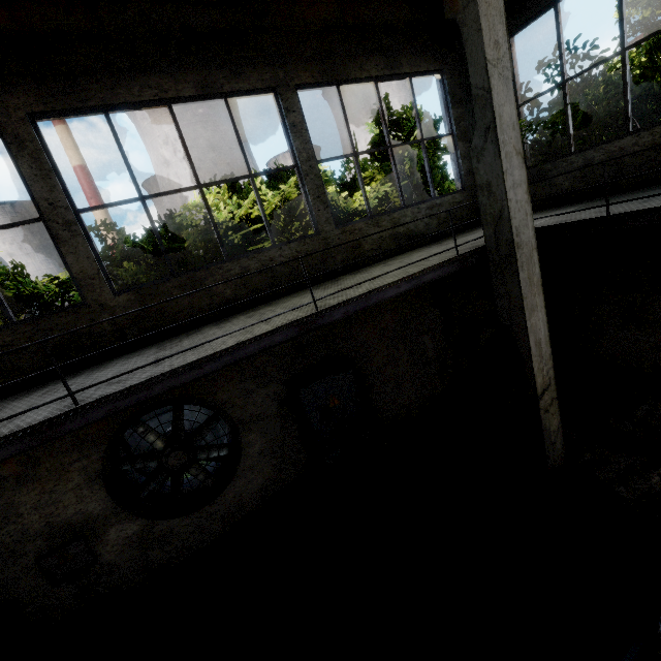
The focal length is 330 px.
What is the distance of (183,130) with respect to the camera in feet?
211

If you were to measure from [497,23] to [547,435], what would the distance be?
5.86m

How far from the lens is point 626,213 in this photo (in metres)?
4.14

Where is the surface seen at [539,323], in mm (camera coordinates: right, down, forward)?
(3181, -102, 5027)

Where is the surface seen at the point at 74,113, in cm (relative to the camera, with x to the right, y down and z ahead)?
(-370, -315, 479)

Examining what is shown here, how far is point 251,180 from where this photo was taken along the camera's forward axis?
594 centimetres

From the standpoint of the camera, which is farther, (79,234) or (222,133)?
(222,133)

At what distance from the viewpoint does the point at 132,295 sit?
528cm

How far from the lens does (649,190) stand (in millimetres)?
5320

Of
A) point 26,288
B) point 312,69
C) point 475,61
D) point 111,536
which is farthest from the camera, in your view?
point 26,288

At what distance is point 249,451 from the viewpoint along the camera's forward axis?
21.0ft

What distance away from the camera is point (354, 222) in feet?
22.7

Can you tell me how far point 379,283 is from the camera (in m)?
4.54

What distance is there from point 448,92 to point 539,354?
20.6 feet

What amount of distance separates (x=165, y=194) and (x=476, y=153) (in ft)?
15.7

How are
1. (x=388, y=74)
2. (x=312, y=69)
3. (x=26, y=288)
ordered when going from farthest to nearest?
(x=26, y=288) → (x=388, y=74) → (x=312, y=69)

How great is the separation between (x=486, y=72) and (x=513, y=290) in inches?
111

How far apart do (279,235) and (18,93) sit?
22.9 feet

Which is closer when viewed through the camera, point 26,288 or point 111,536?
point 111,536

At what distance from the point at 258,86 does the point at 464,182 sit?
507 cm

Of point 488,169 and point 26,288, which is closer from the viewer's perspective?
point 488,169

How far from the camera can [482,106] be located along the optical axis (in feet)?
14.0

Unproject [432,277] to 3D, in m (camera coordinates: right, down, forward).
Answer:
(1.48, -0.77, 4.81)
